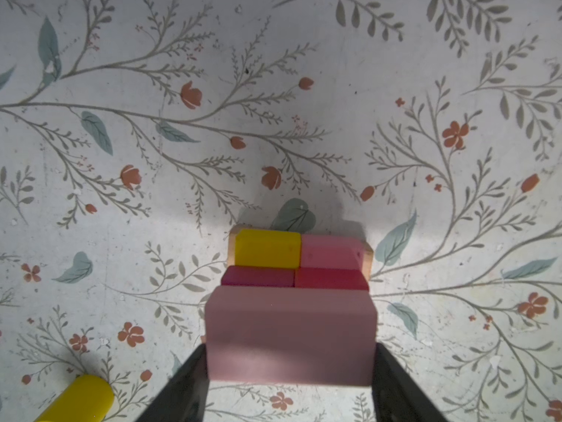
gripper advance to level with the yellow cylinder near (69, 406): 2.5 centimetres.
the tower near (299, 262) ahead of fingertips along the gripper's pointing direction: 3.2 centimetres.
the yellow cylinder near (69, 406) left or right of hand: Left.
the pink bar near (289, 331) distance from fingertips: 1.5 centimetres.
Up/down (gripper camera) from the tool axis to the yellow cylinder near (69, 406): Down.
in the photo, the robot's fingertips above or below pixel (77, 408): Above.
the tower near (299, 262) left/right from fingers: 0.6 centimetres right.
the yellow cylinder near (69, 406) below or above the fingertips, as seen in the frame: Below.
